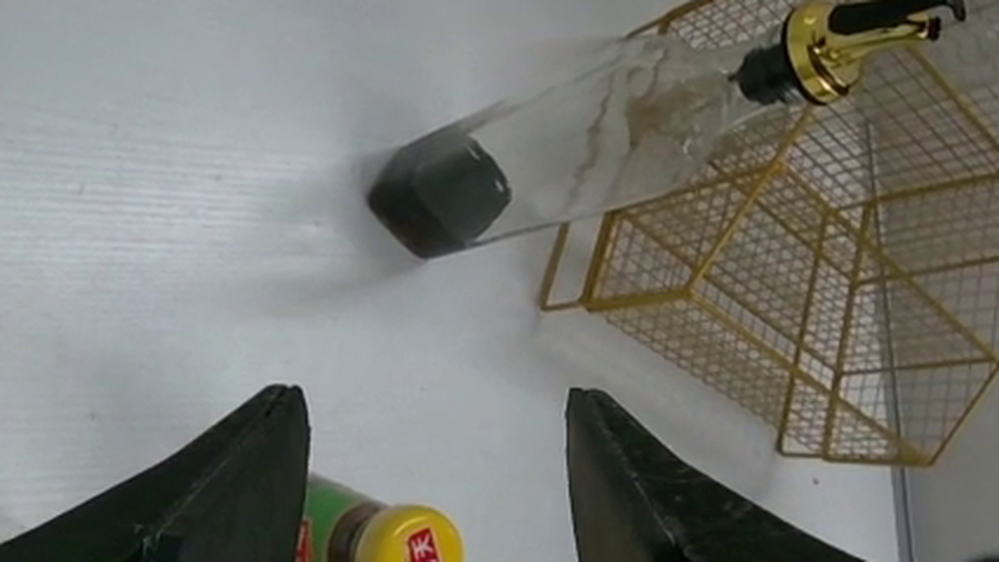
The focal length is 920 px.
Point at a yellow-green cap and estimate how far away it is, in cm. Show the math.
Position in the image: (410, 553)
Opposite edges: (356, 560), (461, 560)
Size in pixels = 461 - 356 = 105 px
Real size ≈ 3.3 cm
Depth = focal length · real size / size in pixels = 920 · 3.3 / 105 = 28.9 cm
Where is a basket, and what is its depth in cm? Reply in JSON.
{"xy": [884, 182], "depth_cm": 78.1}
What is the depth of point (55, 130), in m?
0.406
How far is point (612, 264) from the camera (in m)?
0.589
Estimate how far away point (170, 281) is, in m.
0.430
